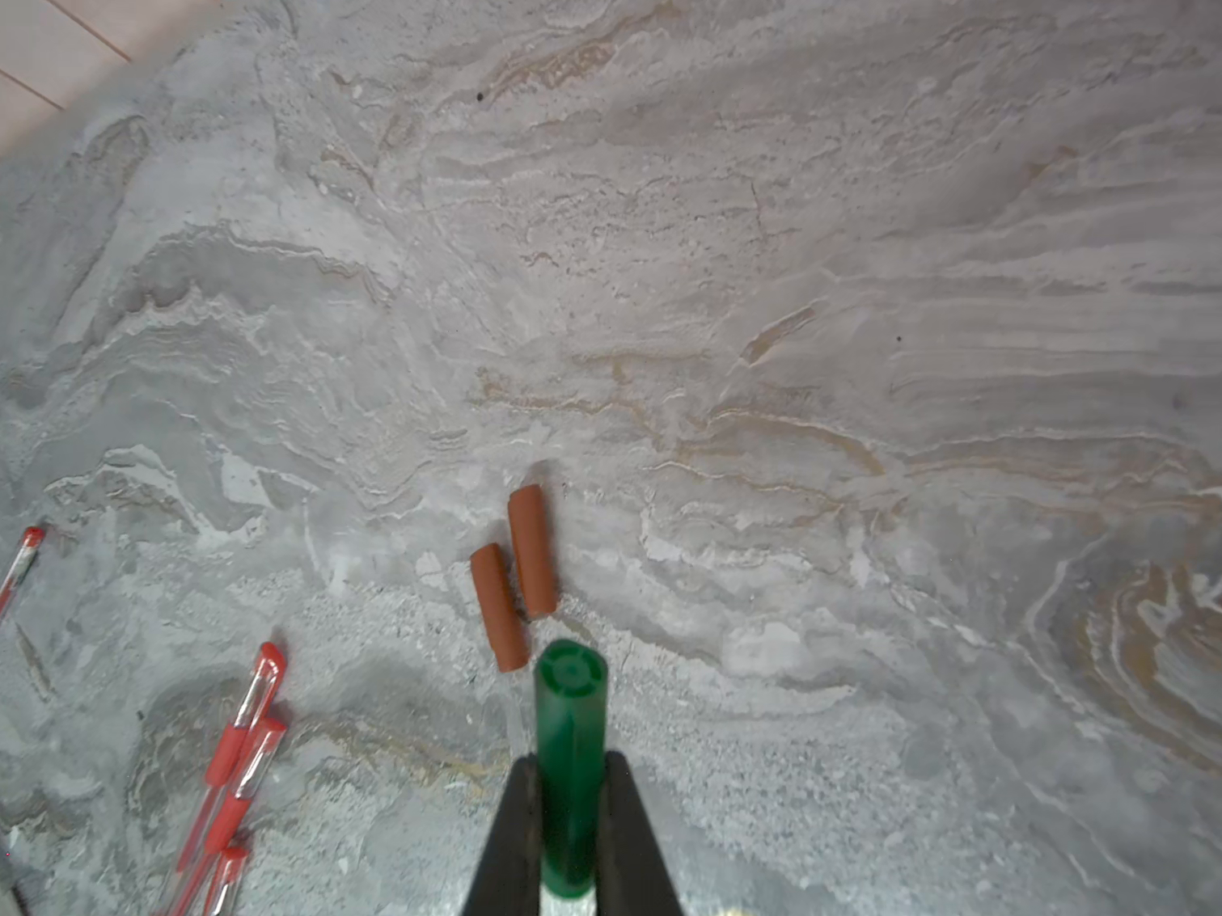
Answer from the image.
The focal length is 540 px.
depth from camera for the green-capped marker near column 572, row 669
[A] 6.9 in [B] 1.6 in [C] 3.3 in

C

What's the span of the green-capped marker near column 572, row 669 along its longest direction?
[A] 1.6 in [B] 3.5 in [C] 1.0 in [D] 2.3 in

A

